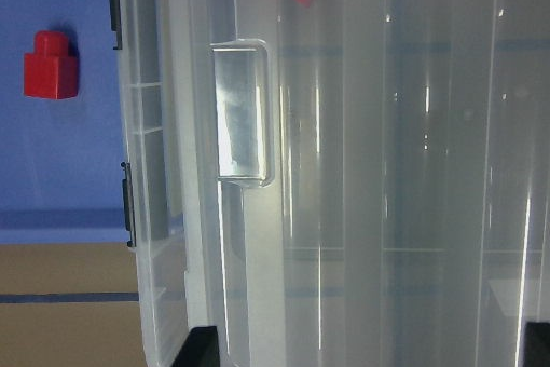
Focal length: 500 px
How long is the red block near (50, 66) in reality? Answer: 57 millimetres.
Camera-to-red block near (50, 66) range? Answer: 426 millimetres.
